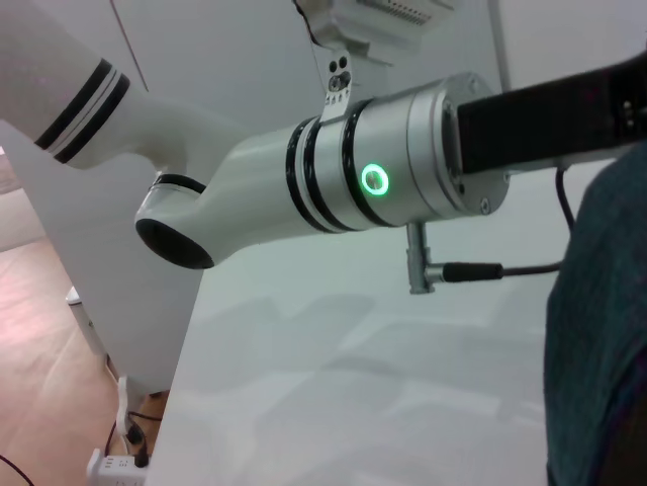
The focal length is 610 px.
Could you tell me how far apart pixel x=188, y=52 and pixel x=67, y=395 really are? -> 1.329 metres
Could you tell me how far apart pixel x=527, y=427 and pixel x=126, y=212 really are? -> 1.298 metres
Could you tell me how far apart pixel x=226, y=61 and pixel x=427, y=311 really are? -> 0.859 metres
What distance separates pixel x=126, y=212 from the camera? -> 1.463 metres
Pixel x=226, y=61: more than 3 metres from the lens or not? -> No
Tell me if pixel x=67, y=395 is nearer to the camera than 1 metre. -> No
